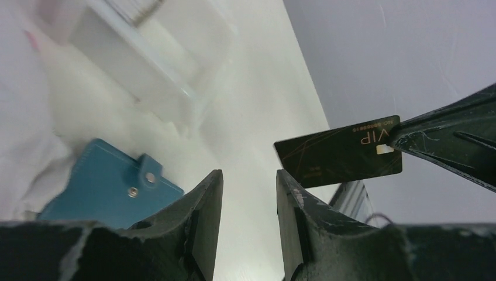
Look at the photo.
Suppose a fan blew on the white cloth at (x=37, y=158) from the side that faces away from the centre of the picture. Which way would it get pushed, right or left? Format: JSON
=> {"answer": "right"}
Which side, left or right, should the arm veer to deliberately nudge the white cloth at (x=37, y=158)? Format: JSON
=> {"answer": "left"}
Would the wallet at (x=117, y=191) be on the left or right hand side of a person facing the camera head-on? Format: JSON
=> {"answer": "right"}
